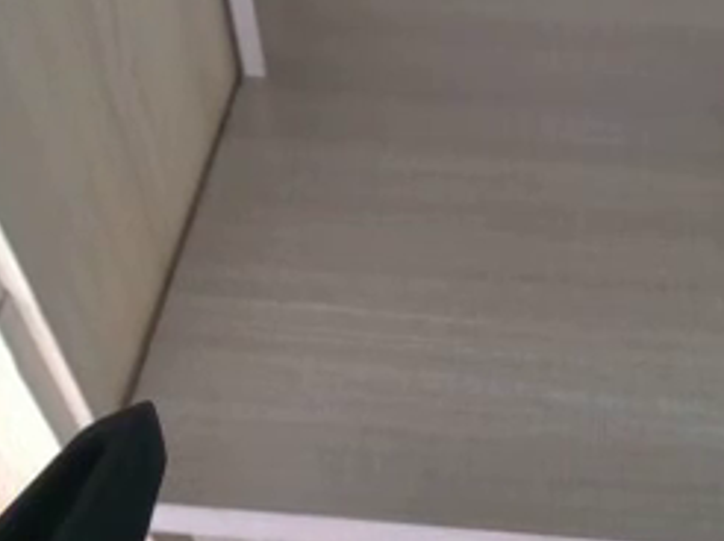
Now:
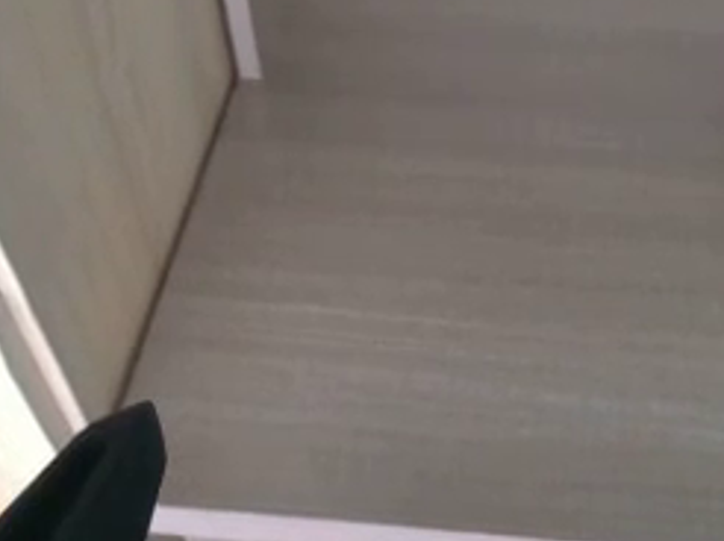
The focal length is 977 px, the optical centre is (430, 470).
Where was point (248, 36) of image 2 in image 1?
[253, 34]
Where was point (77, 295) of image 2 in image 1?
[85, 295]
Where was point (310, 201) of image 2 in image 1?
[316, 199]
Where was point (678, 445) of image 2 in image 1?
[685, 442]
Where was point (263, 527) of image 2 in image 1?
[271, 526]
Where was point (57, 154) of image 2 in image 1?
[64, 154]
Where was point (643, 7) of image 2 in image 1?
[647, 2]
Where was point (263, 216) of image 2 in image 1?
[269, 214]
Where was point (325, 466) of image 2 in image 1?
[333, 464]
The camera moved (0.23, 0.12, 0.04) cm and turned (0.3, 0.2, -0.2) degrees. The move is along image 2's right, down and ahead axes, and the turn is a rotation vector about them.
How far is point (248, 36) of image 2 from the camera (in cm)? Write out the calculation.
Match in image 1: (253, 34)
Lens distortion: small
With the camera's turn undone = (253, 34) rotated by (-0.3, -0.2, 0.2) degrees = (251, 39)
Parallax in x = 251 - 248 = 3 px, too small to triangulate
Estimated depth ≈ 60.2 cm
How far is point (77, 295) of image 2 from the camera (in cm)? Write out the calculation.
Match in image 1: (85, 295)
Lens distortion: small
With the camera's turn undone = (85, 295) rotated by (-0.3, -0.2, 0.2) degrees = (82, 299)
Parallax in x = 82 - 77 = 5 px, too small to triangulate
Estimated depth ≈ 43.2 cm
